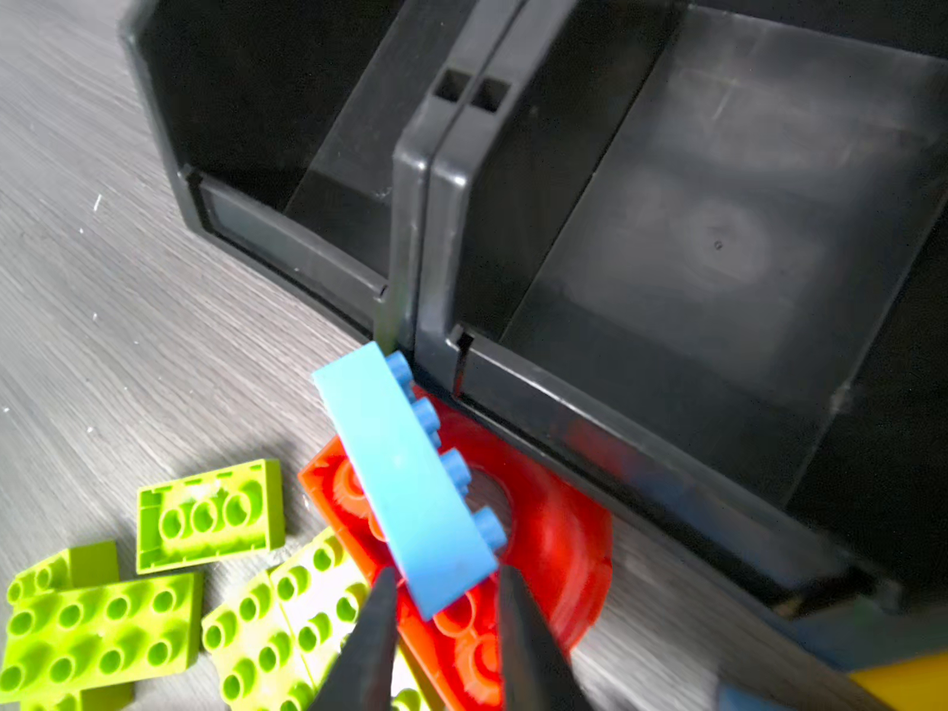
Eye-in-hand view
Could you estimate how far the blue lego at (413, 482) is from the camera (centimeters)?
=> approximately 9.6 cm
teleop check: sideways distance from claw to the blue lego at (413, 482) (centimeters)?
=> left: 0.8 cm
